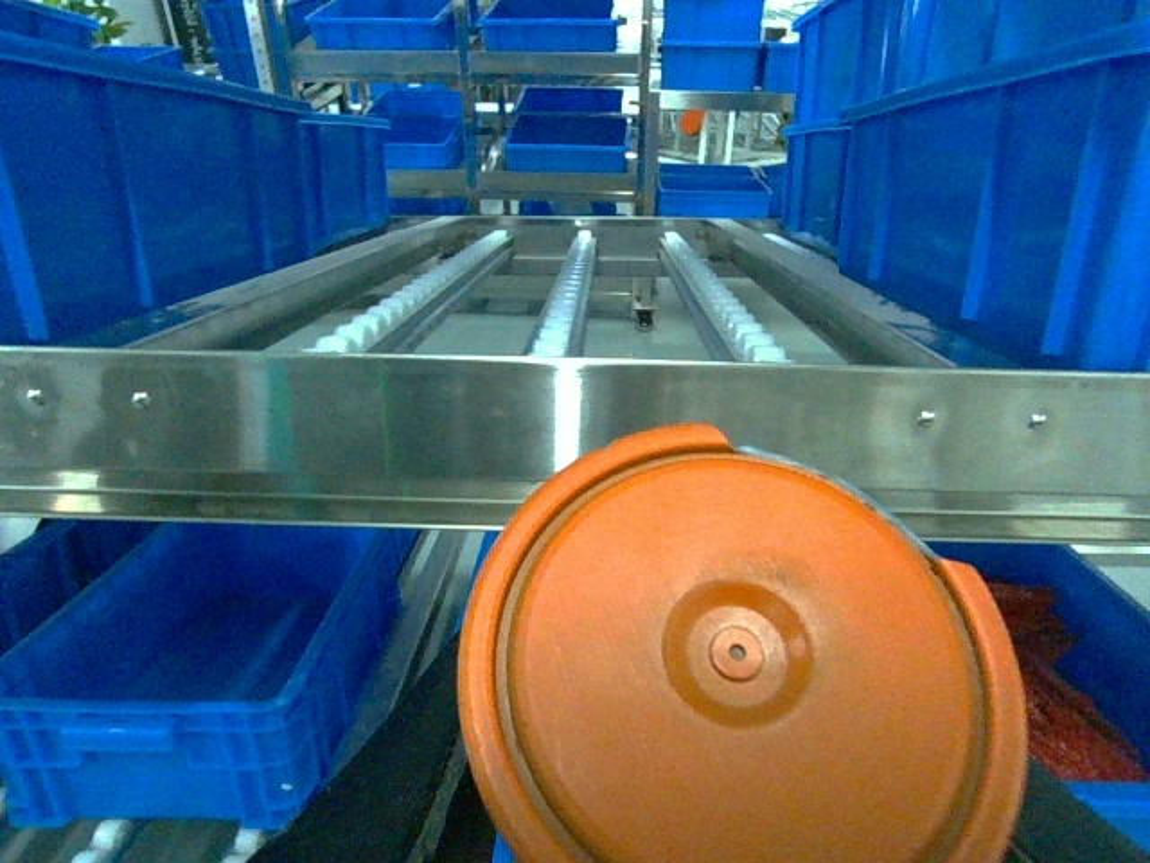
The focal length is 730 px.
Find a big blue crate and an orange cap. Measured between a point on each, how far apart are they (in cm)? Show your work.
Big blue crate: pixel (182, 714), depth ≈ 66.3 cm
Orange cap: pixel (721, 664), depth ≈ 6.4 cm
Difference across the image ≈ 44.9 cm
Depth difference = 66.3 − 6.4 = 59.9 cm
Total distance = √(difference across the image² + depth difference²) = √(44.9² + 59.9²) = 74.9 cm
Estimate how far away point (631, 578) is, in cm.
6.5
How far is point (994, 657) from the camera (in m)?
0.065
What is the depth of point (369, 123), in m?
1.059
